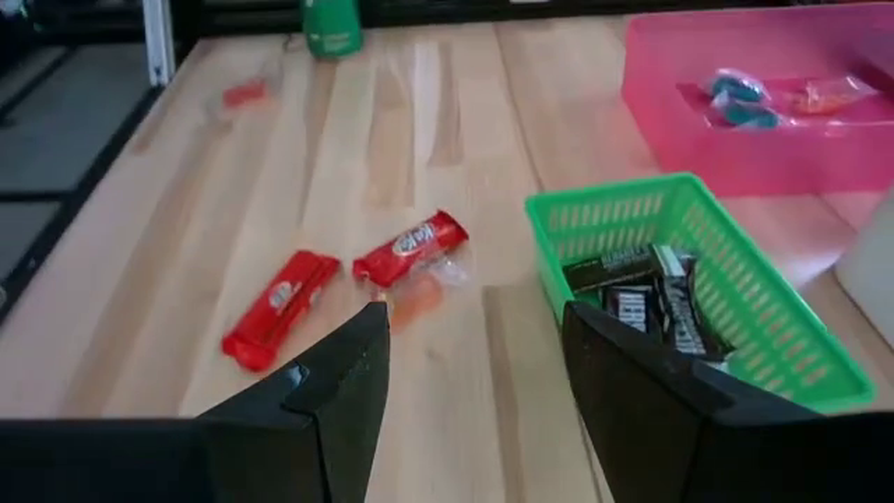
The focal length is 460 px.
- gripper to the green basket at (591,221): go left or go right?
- right
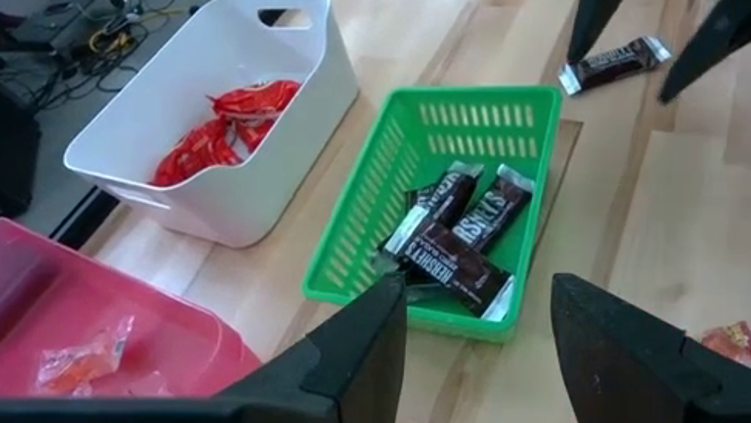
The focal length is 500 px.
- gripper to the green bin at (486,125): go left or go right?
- right
